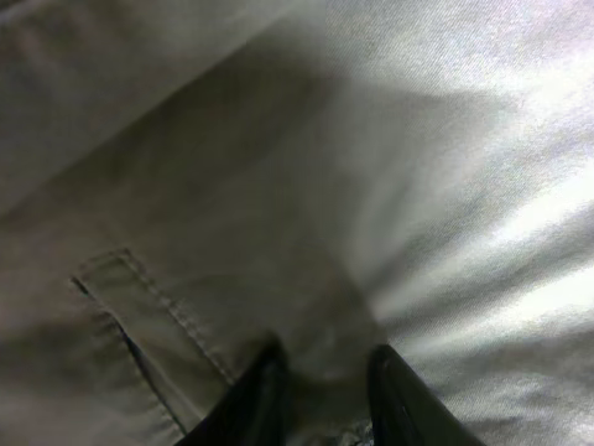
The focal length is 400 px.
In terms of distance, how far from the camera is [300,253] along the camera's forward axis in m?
0.098

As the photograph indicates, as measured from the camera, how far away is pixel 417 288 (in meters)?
0.102

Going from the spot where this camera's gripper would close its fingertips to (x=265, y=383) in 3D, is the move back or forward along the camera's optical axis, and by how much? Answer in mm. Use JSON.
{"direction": "back", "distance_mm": 22}

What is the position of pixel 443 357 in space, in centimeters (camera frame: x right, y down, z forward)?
(4.0, 3.7, 10.6)

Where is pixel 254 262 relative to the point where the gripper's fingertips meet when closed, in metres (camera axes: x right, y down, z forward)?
(-0.017, -0.024, 0.003)

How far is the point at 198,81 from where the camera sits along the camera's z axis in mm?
90

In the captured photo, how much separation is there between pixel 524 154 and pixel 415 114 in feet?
0.101

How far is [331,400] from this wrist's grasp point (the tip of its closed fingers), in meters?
0.018

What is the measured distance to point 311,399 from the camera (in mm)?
106

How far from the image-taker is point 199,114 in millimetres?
92

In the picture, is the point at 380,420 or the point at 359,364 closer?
the point at 380,420

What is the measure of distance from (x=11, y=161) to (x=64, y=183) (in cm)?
1.2

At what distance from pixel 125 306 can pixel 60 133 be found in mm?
42

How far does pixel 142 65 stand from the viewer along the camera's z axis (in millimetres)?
89

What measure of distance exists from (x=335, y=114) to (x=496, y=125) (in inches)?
1.59

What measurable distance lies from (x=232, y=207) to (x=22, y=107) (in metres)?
0.049

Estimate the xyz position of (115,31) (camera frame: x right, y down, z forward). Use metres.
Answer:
(-0.038, -0.040, 0.087)

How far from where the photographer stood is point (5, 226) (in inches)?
3.75

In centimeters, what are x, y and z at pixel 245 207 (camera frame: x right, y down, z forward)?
(-1.2, -0.4, 9.6)

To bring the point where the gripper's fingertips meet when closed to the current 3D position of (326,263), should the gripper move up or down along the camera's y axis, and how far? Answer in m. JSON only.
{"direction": "up", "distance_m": 0.024}

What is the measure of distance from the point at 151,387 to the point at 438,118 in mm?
98

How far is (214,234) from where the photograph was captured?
0.097 m

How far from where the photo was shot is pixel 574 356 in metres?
0.109
